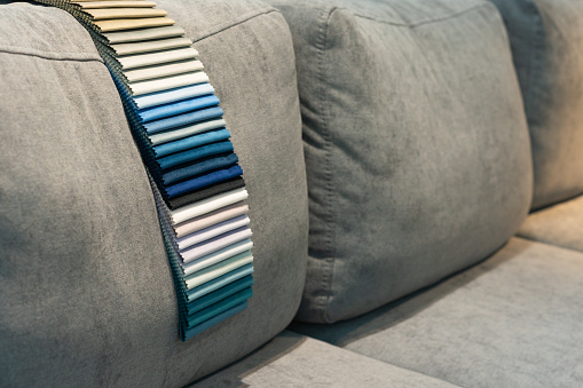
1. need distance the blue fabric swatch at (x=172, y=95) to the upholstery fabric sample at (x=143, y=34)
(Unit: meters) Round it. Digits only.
0.09
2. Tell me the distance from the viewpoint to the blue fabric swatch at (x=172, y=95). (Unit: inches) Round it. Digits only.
51
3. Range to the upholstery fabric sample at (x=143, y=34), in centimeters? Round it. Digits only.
131
